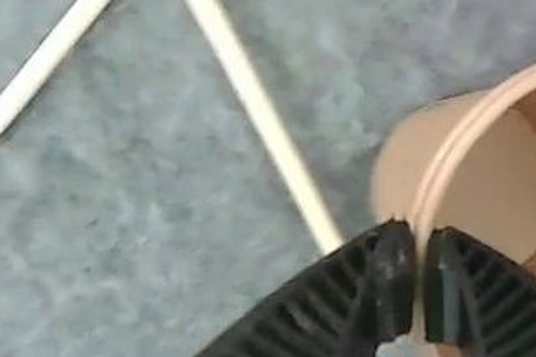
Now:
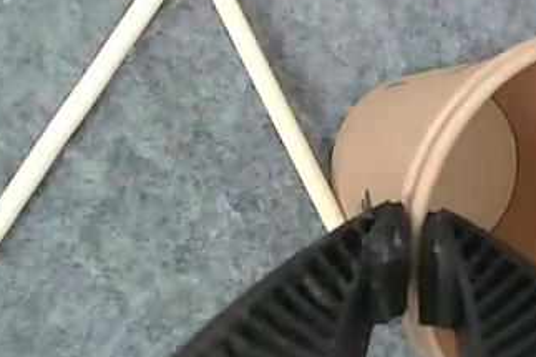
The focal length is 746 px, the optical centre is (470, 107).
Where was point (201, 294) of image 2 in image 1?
[128, 296]
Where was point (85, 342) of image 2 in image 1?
[7, 331]
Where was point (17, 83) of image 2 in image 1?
out of view
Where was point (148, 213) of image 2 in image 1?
[78, 214]
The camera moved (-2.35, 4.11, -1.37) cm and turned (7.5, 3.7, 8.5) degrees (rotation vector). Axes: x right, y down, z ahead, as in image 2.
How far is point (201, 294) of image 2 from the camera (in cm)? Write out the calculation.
Match in image 1: (128, 296)
Lens distortion: small
Corrected for the turn = (128, 296) rotated by (-7.5, -3.7, -8.5) degrees = (92, 469)
Parallax in y = 469 - 294 = 175 px
Pixels from centre = 469 - 107 = 362 px
Depth = (focal length * move down - pixels from centre * move ahead) / parallax = (746 * 4.11 - 362 * (-1.37)) / 175 = (3066.06 - (-495.94)) / 175 = 3562 / 175 = 20.4 cm
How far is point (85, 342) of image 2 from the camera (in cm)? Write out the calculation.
Match in image 1: (7, 331)
Lens distortion: small
Corrected for the turn = (7, 331) rotated by (-7.5, -3.7, -8.5) degrees = (-42, 533)
Parallax in y = 533 - 342 = 191 px
Pixels from centre = 533 - 107 = 426 px
Depth = (focal length * move down - pixels from centre * move ahead) / parallax = (746 * 4.11 - 426 * (-1.37)) / 191 = (3066.06 - (-583.62)) / 191 = 3649.68 / 191 = 19.1 cm
